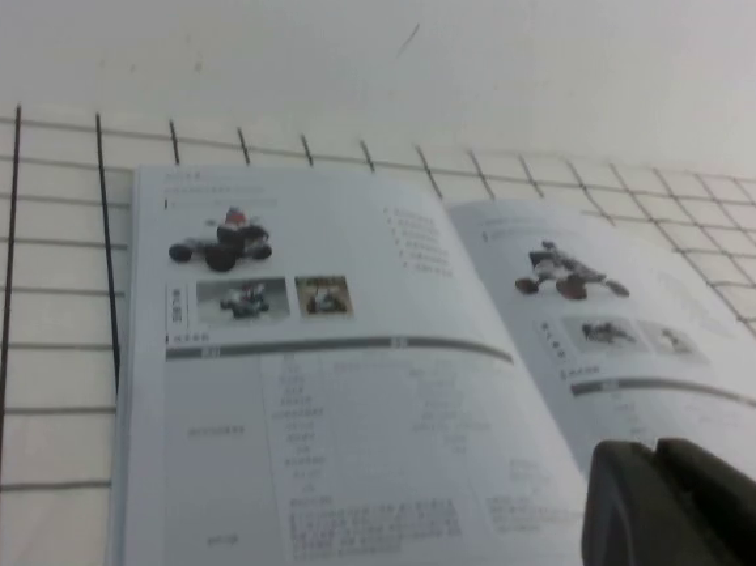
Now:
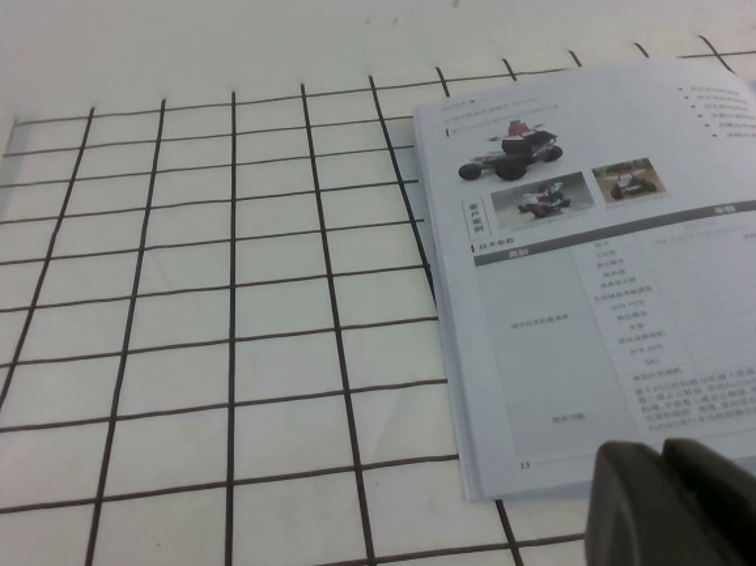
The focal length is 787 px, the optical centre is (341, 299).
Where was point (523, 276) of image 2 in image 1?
[210, 379]
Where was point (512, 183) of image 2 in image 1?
[218, 275]
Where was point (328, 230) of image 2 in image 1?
[14, 290]
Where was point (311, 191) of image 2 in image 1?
[4, 239]
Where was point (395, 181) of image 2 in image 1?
[102, 243]
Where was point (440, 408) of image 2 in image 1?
[97, 517]
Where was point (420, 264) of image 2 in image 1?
[110, 346]
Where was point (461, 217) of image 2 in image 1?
[161, 302]
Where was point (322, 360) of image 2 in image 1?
out of view
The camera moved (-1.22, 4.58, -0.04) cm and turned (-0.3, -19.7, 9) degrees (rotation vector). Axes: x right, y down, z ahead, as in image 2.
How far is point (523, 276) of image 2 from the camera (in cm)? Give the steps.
Same point in image 1: (210, 379)
Lens distortion: small
With the camera's turn undone = (210, 379) rotated by (0.3, 19.7, -9) degrees = (496, 373)
Parallax in y = 373 - 276 = 97 px
Pixels from centre = 373 - 299 = 74 px
Depth = (focal length · move down - pixels from centre · move ahead) / parallax = (787 · 4.58 - 74 · (-0.04)) / 97 = (3604.46 - (-2.96)) / 97 = 3607.42 / 97 = 37.2 cm
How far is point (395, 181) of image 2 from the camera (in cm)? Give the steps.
Same point in image 1: (102, 243)
Lens distortion: small
With the camera's turn undone = (102, 243) rotated by (0.3, 19.7, -9) degrees = (373, 257)
Parallax in y = 257 - 181 = 76 px
Pixels from centre = 257 - 299 = -42 px
Depth = (focal length · move down - pixels from centre · move ahead) / parallax = (787 · 4.58 - (-42) · (-0.04)) / 76 = (3604.46 - 1.68) / 76 = 3602.78 / 76 = 47.4 cm
